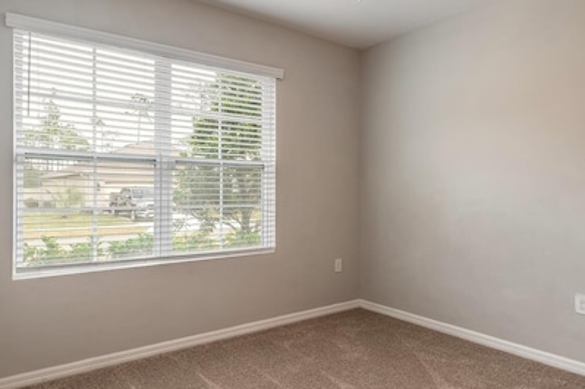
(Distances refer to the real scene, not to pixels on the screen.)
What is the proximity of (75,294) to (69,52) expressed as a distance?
4.77 feet

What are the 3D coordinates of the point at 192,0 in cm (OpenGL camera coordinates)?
(-69, 137, -336)

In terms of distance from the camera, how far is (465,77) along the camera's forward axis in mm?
3401

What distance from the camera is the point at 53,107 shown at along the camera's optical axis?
9.49 feet

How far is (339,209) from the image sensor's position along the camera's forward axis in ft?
13.8

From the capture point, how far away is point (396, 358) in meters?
3.05

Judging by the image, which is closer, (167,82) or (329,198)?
(167,82)

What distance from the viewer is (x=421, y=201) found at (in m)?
3.75

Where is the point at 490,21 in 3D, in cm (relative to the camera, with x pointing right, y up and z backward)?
(144, 125, -321)

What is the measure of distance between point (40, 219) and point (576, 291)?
3266 millimetres

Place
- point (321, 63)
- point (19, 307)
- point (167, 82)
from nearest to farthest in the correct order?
point (19, 307) → point (167, 82) → point (321, 63)

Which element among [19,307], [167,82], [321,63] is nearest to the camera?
[19,307]

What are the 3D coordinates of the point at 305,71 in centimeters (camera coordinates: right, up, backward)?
(13, 105, -397)

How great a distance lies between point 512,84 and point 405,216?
137cm

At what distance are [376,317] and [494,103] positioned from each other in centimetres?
204

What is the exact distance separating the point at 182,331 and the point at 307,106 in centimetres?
202

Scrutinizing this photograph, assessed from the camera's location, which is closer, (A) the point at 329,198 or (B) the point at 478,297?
(B) the point at 478,297

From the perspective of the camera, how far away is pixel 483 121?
328cm

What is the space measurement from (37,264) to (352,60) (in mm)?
2972

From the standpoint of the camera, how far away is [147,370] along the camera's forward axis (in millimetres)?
2983

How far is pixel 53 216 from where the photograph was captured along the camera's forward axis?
2.91 m

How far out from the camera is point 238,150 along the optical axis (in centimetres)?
365

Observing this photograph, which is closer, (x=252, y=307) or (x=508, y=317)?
(x=508, y=317)
